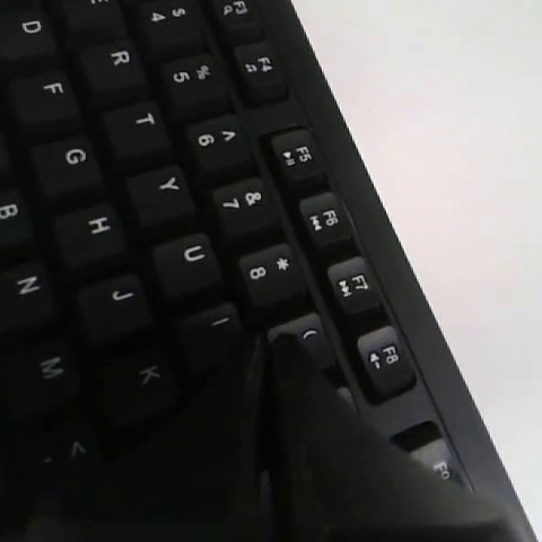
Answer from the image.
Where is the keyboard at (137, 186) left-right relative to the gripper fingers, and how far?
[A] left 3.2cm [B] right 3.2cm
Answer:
A
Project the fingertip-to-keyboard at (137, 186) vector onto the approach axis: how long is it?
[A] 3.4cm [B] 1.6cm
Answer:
A
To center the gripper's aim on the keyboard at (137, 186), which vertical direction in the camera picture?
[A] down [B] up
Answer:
B
